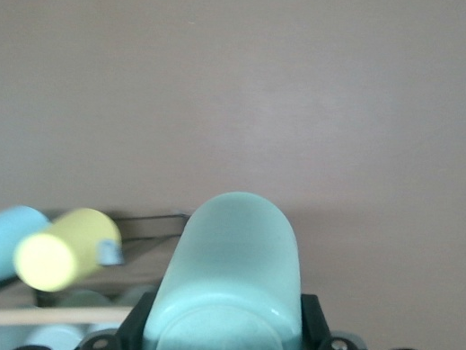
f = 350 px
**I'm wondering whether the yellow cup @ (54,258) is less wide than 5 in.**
Yep

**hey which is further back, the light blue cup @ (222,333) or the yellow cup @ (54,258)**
The yellow cup

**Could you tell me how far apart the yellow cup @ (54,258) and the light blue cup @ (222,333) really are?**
About 10.6 in

